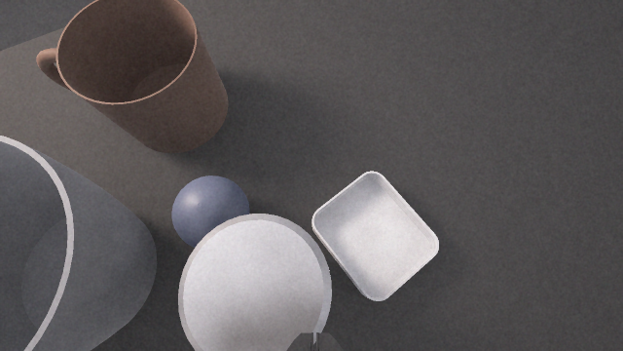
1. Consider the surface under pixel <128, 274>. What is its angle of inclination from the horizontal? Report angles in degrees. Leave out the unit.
82
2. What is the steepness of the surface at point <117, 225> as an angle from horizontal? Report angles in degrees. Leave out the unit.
84
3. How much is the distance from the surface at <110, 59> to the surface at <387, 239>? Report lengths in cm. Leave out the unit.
28
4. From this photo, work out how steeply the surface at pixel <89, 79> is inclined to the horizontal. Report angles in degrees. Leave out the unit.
90
